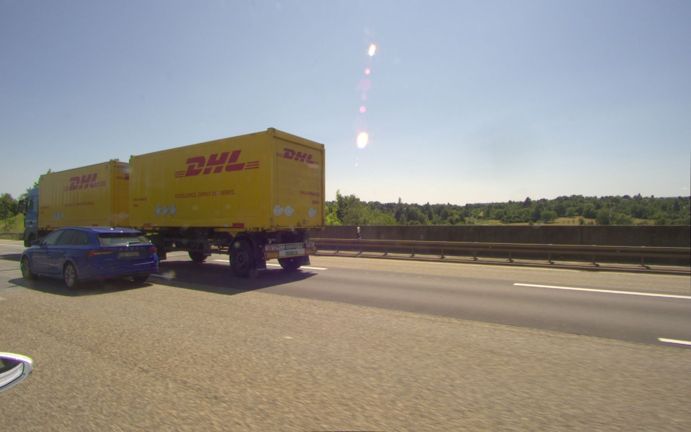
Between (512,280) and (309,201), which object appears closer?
(512,280)

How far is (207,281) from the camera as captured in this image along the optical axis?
938 cm

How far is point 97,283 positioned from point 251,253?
3.83 meters

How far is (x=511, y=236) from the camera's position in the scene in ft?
47.4

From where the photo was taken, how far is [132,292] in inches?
311

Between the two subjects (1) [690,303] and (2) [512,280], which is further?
(2) [512,280]

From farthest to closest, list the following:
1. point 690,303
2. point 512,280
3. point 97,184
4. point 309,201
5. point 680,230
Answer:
point 97,184, point 680,230, point 309,201, point 512,280, point 690,303

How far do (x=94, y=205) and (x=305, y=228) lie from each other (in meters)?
10.5

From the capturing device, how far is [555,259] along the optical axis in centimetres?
1356

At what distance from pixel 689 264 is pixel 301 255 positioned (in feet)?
41.7

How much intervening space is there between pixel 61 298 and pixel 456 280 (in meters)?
9.27

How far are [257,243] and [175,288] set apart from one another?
93.9 inches

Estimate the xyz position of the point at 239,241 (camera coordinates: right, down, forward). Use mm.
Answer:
(-3220, 536, 10686)

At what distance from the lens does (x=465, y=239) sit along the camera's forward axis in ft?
50.5

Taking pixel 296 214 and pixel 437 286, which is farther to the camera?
pixel 296 214

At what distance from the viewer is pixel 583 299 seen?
7271 millimetres

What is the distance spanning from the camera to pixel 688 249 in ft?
35.5

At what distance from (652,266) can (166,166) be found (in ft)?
54.8

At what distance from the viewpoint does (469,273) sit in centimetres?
1125

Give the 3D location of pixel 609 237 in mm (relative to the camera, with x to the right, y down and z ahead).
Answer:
(9512, 499, 12753)

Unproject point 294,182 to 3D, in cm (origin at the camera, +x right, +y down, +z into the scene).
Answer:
(-151, -112, 1026)

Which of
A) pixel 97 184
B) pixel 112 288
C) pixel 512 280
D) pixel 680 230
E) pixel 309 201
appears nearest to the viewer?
pixel 112 288

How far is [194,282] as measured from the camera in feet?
30.4
